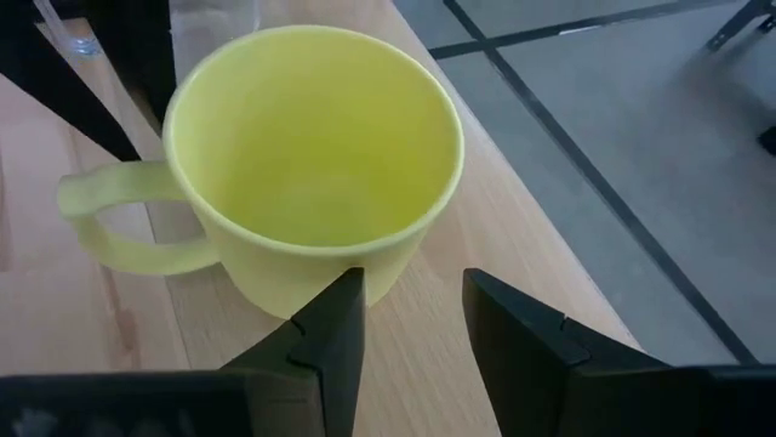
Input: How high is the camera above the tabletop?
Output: 18.1 centimeters
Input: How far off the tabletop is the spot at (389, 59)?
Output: 9.0 centimeters
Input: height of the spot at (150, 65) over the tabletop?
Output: 10.0 centimeters
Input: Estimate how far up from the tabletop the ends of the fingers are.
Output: 8.0 centimeters
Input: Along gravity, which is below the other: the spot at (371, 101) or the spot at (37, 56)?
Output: the spot at (371, 101)
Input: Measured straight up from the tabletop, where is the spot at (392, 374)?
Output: 0.0 centimeters
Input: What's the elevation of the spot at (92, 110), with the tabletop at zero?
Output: 9.5 centimeters
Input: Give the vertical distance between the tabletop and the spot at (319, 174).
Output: 3.2 centimeters
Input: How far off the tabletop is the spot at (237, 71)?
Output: 8.4 centimeters
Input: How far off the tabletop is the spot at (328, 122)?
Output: 5.8 centimeters
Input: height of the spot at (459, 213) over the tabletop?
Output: 0.0 centimeters
